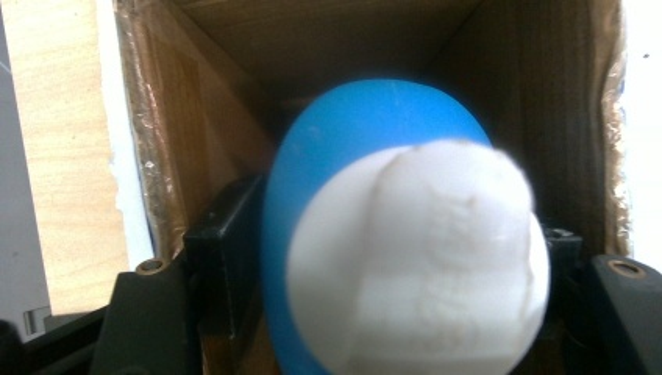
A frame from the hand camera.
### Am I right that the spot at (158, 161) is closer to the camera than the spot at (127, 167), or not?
yes

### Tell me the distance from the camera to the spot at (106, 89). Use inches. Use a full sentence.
The spot at (106, 89) appears at a camera distance of 9.8 inches.

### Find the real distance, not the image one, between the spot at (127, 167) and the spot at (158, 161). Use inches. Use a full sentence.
The spot at (158, 161) lies at a distance from the spot at (127, 167) of about 8.2 inches.

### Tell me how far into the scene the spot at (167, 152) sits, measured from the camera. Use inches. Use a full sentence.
The spot at (167, 152) sits 3.0 inches from the camera.

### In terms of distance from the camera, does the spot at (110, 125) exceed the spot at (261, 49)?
yes

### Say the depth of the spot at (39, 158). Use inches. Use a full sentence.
Along the camera's viewing axis, the spot at (39, 158) is 10.5 inches out.

